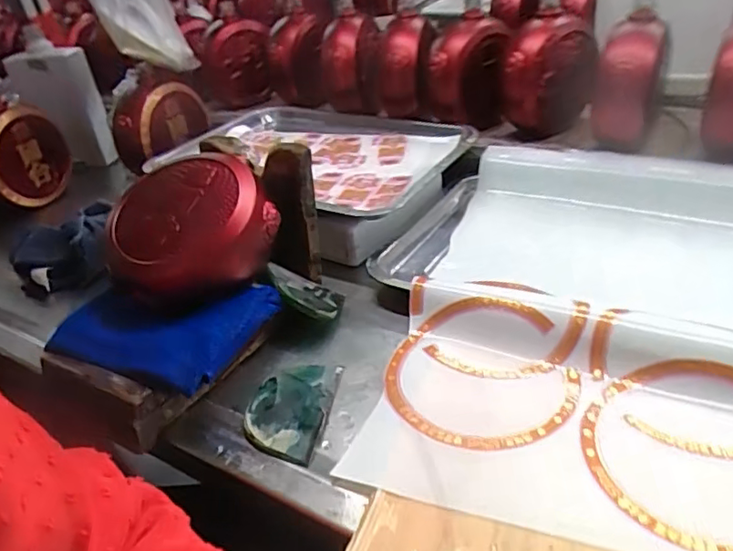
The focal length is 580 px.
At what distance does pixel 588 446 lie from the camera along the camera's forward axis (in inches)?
14.59

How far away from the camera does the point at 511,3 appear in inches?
38.81

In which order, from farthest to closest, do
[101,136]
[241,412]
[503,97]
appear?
[101,136] > [503,97] > [241,412]

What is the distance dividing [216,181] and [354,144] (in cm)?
28.4

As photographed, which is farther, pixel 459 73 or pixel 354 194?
pixel 459 73

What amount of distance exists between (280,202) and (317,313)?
0.333ft

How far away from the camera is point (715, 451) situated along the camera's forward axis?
0.381 m

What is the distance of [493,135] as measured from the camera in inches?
30.50

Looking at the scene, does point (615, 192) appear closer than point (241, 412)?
No

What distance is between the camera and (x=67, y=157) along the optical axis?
0.803 m

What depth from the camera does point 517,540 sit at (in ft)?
1.055

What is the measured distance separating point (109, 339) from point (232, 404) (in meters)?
0.107

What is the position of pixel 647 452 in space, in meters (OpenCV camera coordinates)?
(0.190, 0.120, 0.392)

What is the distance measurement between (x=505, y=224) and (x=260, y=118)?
0.393m

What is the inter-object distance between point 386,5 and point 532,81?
868 millimetres

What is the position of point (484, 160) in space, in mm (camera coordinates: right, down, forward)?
(140, -137, 689)

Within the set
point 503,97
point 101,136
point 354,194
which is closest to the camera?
point 354,194

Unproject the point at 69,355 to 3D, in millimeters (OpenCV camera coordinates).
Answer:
(-223, 60, 437)

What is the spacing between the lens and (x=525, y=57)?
0.685m

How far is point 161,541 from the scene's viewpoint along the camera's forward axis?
283mm

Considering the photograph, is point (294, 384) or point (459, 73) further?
point (459, 73)

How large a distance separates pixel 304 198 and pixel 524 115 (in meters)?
0.378

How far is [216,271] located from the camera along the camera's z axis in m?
0.457
